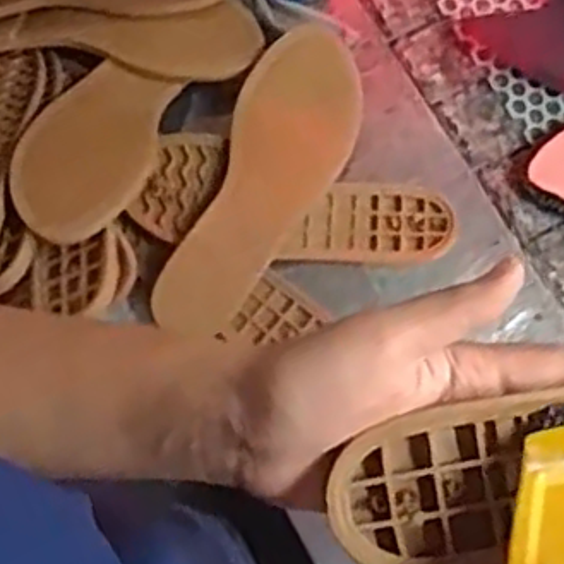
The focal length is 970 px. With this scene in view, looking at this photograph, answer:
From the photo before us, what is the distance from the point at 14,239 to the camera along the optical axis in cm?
63.6

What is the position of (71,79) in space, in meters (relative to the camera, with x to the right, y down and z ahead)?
(-0.154, -0.148, 0.716)

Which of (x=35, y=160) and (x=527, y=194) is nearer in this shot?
(x=35, y=160)

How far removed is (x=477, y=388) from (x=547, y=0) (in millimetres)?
525

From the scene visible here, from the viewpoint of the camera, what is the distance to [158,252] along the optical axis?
2.277 ft

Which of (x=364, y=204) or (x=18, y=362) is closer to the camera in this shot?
(x=18, y=362)

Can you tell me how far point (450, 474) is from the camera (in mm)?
337

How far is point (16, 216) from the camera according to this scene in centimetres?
63.2

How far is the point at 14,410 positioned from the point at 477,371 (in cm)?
16.7

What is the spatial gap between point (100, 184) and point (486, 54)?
0.328 m

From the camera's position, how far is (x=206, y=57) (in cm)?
71.5

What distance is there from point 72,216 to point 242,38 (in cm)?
19.7

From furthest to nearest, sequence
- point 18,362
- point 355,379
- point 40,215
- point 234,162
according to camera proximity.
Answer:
point 234,162 → point 40,215 → point 18,362 → point 355,379

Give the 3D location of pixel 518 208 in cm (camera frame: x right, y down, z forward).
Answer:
(17.9, -5.6, 72.6)

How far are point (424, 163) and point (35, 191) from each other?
0.275m

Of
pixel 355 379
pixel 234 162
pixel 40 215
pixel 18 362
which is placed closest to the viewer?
pixel 355 379

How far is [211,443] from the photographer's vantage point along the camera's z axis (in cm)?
34.5

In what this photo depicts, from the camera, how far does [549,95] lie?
0.745 m

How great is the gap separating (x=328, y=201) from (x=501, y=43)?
20.2cm

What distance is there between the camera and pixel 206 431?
34.4 centimetres

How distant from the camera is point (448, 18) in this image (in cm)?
77.1

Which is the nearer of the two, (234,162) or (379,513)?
(379,513)

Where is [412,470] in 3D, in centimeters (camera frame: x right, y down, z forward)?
(4.5, 6.5, 33.6)
